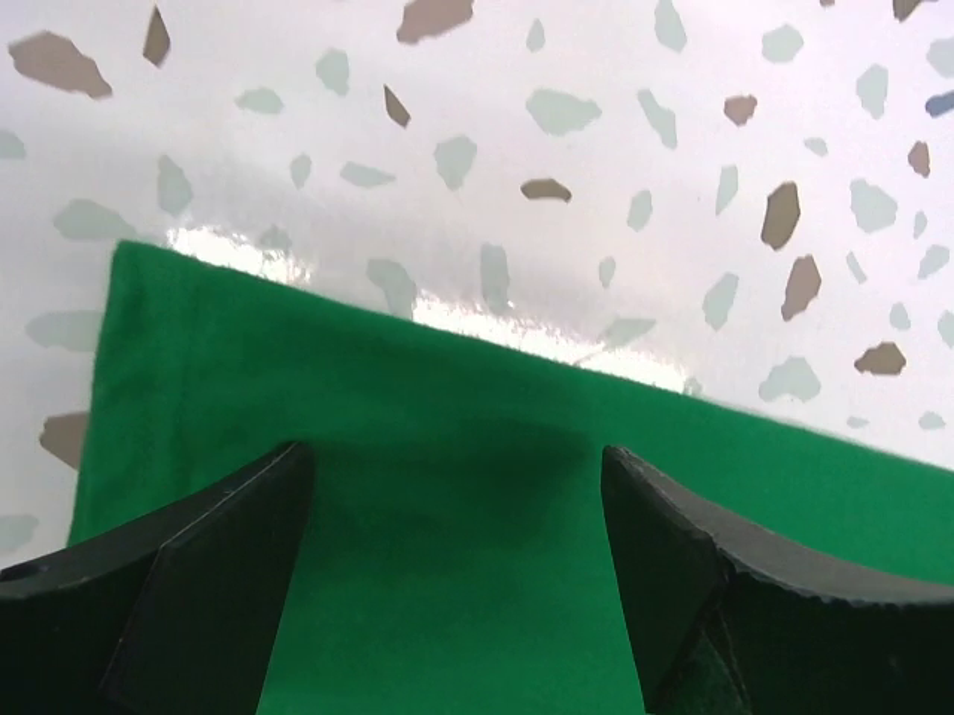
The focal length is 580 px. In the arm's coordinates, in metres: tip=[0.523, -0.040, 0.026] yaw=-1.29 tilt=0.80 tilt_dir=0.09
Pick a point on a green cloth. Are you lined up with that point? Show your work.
Green cloth: pixel (455, 584)
Going straight down, the gripper lands at: (449, 450)
Gap right in the image ≈ 0.001 m
Gap up in the image ≈ -0.039 m
Image right, in the arm's axes = (cos(yaw), sin(yaw)) = (cos(-1.29), sin(-1.29)) = (0.277, -0.961)
Image up, in the arm's axes = (-sin(yaw), cos(yaw)) = (0.961, 0.277)
Move = gap right × image right + gap up × image up = 0.001 × (0.277, -0.961) + (-0.039) × (0.961, 0.277) = (-0.037, -0.012) m
Target = tip + move = (0.523, -0.040) + (-0.037, -0.012) = (0.486, -0.052) m
Distance to move = √((-0.037)² + (-0.012)²) = 0.039 m
Lined up (within 0.02 m)? 0.039 ≥ 0.02, so no
